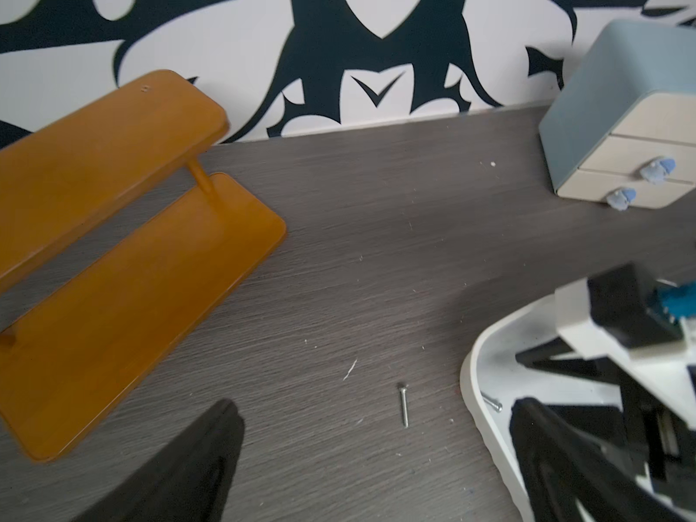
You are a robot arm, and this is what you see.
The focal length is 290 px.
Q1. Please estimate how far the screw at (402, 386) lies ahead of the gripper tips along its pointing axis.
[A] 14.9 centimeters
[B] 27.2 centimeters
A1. A

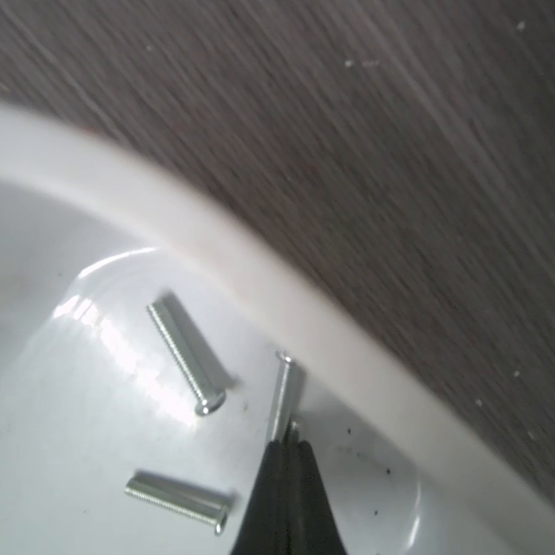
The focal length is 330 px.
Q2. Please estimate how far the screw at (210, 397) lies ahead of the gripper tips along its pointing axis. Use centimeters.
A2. 0.5 centimeters

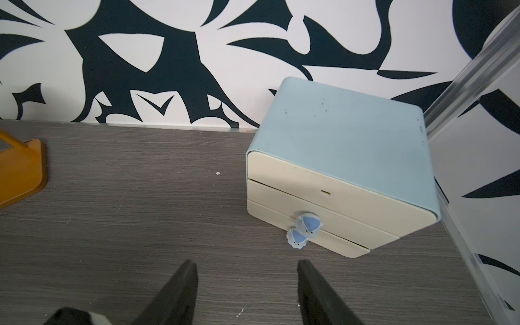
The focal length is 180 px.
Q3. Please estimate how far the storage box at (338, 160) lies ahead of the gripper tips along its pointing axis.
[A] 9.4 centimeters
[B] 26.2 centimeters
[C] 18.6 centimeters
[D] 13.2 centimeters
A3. A

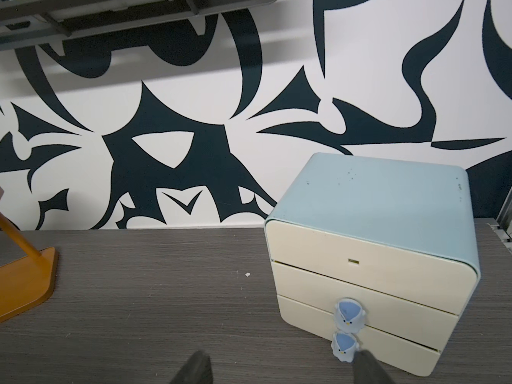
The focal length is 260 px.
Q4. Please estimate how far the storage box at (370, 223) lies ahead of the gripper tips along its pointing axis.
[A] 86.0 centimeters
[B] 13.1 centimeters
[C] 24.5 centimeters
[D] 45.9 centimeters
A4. B

